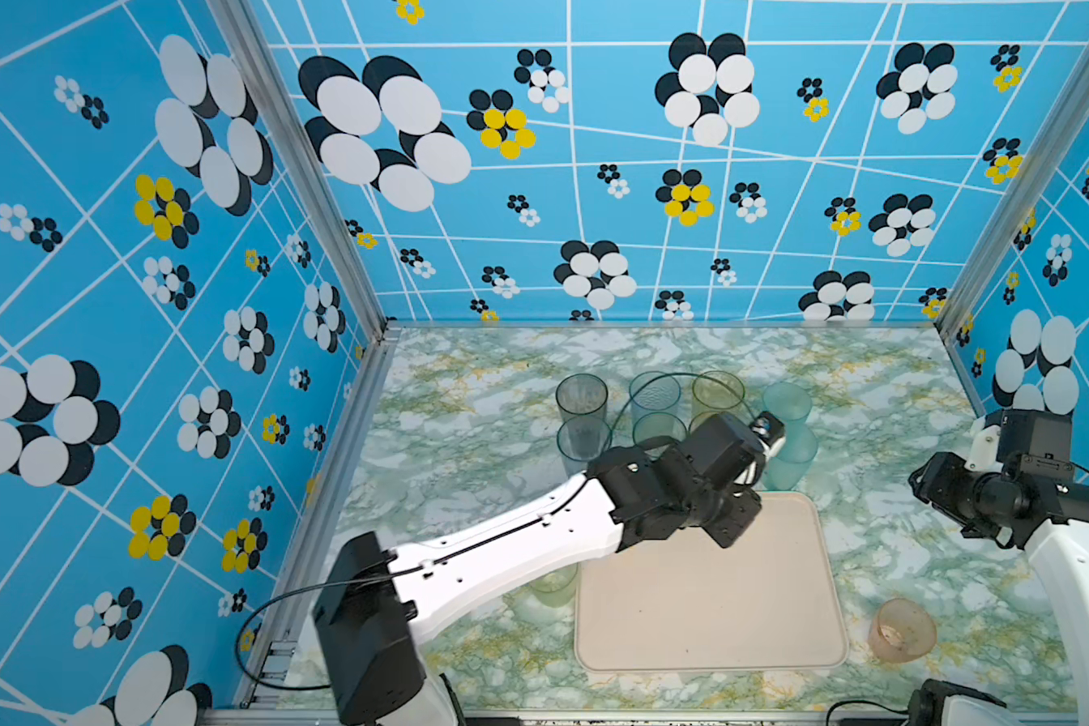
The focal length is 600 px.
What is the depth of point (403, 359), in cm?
118.3
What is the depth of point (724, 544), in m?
0.658
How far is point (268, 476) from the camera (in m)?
0.928
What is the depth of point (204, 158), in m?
0.770
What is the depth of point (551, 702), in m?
0.792
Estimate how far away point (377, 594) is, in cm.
48.3
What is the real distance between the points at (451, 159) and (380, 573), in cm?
73.8
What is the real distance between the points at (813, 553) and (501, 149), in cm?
81.7
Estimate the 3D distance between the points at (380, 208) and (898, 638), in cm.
108.4
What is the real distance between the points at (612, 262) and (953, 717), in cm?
87.0
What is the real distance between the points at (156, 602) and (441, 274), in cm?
68.8
